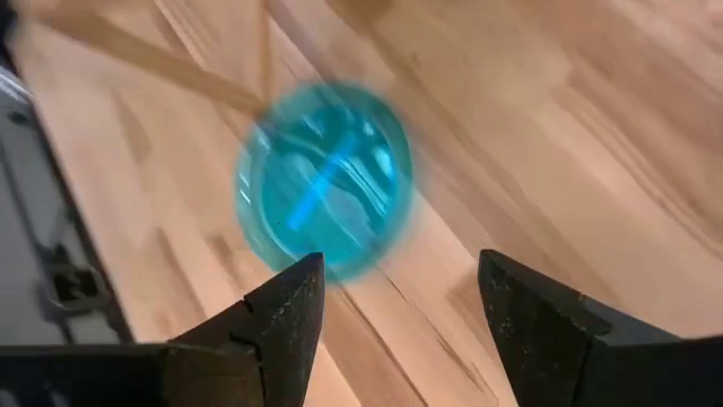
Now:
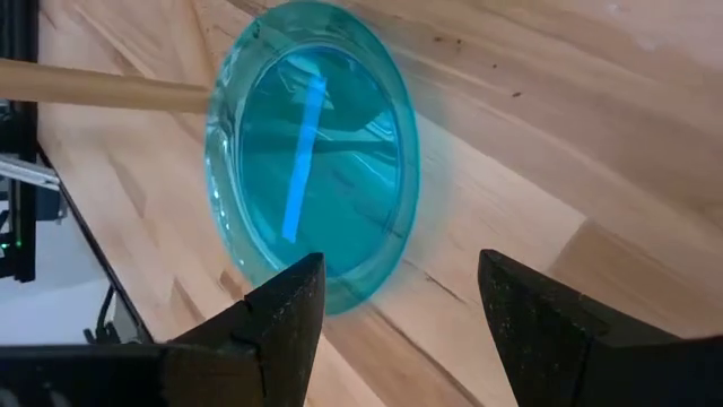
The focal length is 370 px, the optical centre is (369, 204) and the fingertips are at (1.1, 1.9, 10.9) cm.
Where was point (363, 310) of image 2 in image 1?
[339, 295]
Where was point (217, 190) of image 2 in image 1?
[249, 181]
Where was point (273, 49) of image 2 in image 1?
[328, 103]
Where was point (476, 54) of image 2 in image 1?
[450, 163]
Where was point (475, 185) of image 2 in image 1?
[431, 234]
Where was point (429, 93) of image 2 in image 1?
[421, 173]
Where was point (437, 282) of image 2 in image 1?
[396, 286]
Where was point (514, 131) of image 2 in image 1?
[459, 211]
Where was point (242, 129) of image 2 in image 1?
[280, 137]
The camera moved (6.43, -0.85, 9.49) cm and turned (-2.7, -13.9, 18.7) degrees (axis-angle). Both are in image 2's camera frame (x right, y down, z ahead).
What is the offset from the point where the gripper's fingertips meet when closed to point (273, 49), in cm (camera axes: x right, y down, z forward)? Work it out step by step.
Same point in image 1: (328, 103)
Lens distortion: small
Without the rotation = (328, 103) rotated by (2.7, 13.9, -18.7) degrees = (383, 89)
Parallax in x = 383 - 273 = 110 px
Pixels from centre = 383 - 369 = 14 px
Depth = (focal length * move right - pixels from centre * move ahead) / parallax = (370 * 6.43 - 14 * 9.49) / 110 = (2379.1 - 132.86) / 110 = 2246.24 / 110 = 20.4 cm
Right of the camera = (x - centre x) * depth / focal length = (273 - 369) * 20.4 / 370 = -5.3 cm
Down from the camera = (y - centre y) * depth / focal length = (49 - 204) * 20.4 / 370 = -8.5 cm
Offset = (right, down, depth) - fingertips = (-5.3, -8.5, 20.4) - (1.1, 1.9, 10.9) = (-6.4, -10.4, 9.5) cm
If I closed now, would that point be between the fingertips? no
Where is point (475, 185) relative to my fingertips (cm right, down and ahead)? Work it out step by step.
Same point in image 1: (431, 234)
Lens distortion: small
Without the rotation = (431, 234) rotated by (2.7, 13.9, -18.7) degrees = (532, 180)
Parallax in x = 532 - 475 = 57 px
Pixels from centre = 532 - 369 = 163 px
Depth = (focal length * move right - pixels from centre * move ahead) / parallax = (370 * 6.43 - 163 * 9.49) / 57 = (2379.1 - 1546.87) / 57 = 832.23 / 57 = 14.6 cm
Right of the camera = (x - centre x) * depth / focal length = (475 - 369) * 14.6 / 370 = 4.2 cm
Down from the camera = (y - centre y) * depth / focal length = (185 - 204) * 14.6 / 370 = -0.7 cm
Offset = (right, down, depth) - fingertips = (4.2, -0.7, 14.6) - (1.1, 1.9, 10.9) = (3.1, -2.6, 3.7) cm
If I closed now, would that point be between the fingertips? no
